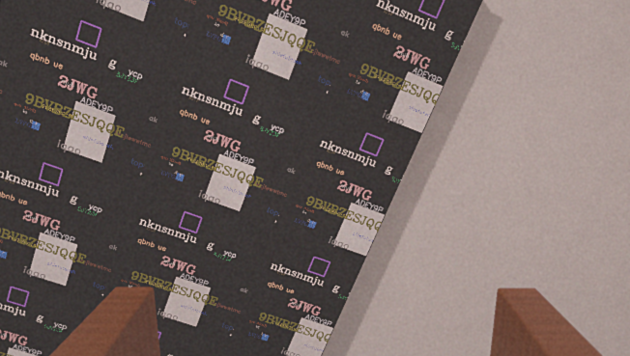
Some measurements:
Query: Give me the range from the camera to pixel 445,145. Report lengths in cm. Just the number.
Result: 21.3
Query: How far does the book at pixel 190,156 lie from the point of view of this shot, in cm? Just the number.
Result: 19.1
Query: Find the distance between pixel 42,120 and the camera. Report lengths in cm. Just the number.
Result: 18.5
